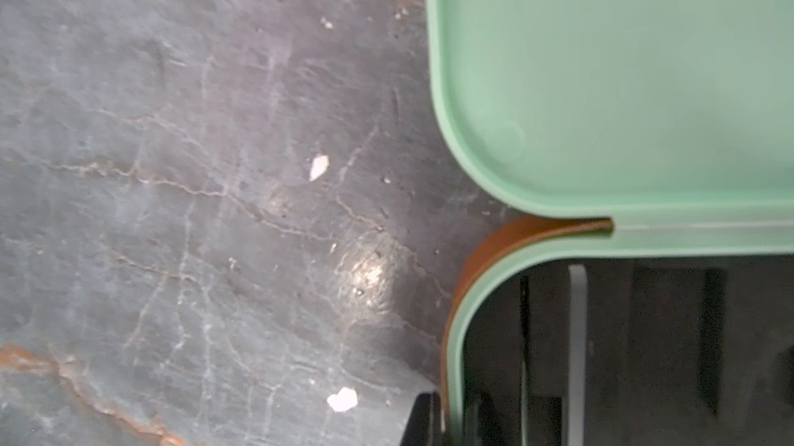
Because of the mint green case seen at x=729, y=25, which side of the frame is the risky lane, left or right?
right
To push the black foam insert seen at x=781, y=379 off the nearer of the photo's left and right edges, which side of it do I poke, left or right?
left
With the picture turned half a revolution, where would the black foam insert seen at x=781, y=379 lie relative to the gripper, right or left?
left
